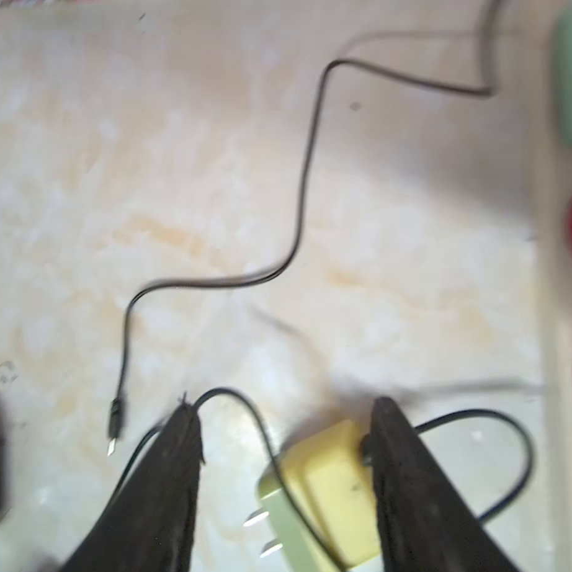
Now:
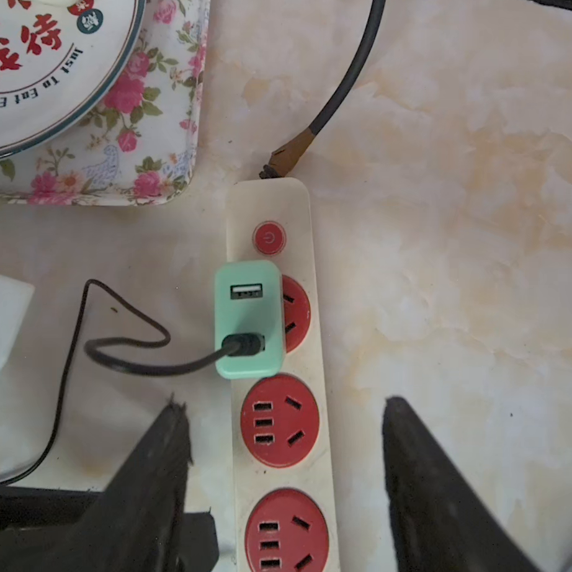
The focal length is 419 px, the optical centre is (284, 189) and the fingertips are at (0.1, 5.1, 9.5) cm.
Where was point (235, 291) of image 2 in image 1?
out of view
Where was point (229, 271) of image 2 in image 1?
out of view
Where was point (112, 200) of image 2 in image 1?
out of view
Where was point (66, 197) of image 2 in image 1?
out of view
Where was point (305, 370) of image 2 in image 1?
out of view
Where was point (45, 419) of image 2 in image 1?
[286, 223]
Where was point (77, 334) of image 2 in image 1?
[314, 137]
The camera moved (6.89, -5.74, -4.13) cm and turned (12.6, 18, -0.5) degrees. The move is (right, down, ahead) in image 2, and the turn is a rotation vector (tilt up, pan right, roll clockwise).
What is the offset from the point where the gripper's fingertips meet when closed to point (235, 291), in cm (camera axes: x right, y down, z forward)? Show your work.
In image 1: out of view, so can't triangulate
Estimated depth ≈ 16.4 cm
Right of the camera ≈ -1.9 cm
Down from the camera ≈ 3.7 cm
Offset = (right, down, depth) - fingertips = (-1.9, 3.7, 16.4) - (0.1, 5.1, 9.5) = (-2.0, -1.4, 6.9) cm
Between the fingers? no
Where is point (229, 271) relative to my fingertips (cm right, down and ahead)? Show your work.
In image 1: out of view, so can't triangulate
Estimated depth ≈ 16.7 cm
Right of the camera ≈ -2.2 cm
Down from the camera ≈ 3.0 cm
Offset = (right, down, depth) - fingertips = (-2.2, 3.0, 16.7) - (0.1, 5.1, 9.5) = (-2.3, -2.1, 7.2) cm
Between the fingers? no
